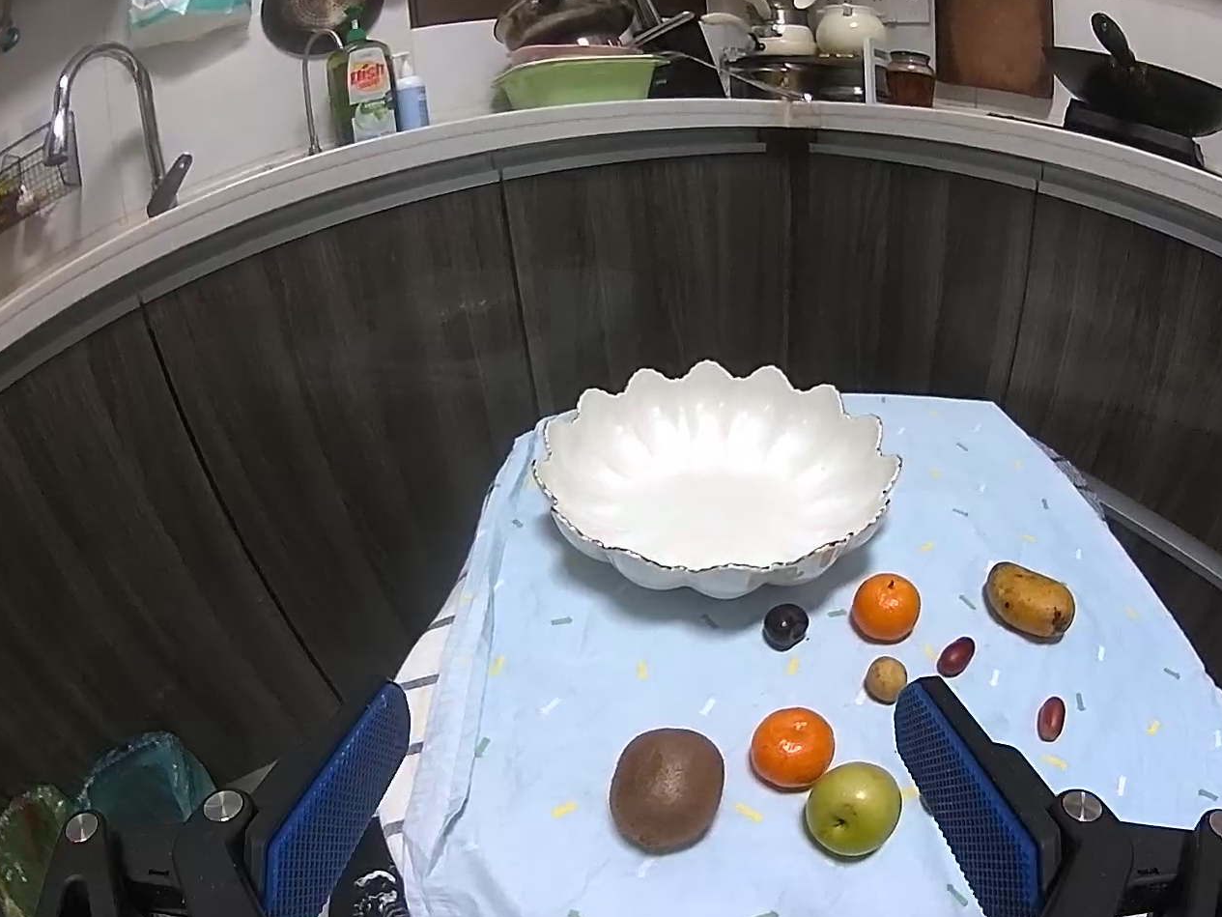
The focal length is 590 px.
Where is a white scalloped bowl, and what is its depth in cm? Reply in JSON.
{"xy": [717, 474], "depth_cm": 53.3}
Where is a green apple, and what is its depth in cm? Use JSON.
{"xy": [854, 806], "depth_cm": 24.4}
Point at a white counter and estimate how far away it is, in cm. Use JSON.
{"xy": [659, 120], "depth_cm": 59.2}
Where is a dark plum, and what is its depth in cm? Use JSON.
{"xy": [785, 627], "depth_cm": 37.1}
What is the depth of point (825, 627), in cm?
39.0
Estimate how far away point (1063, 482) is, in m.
0.478
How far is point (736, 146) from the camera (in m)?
0.689
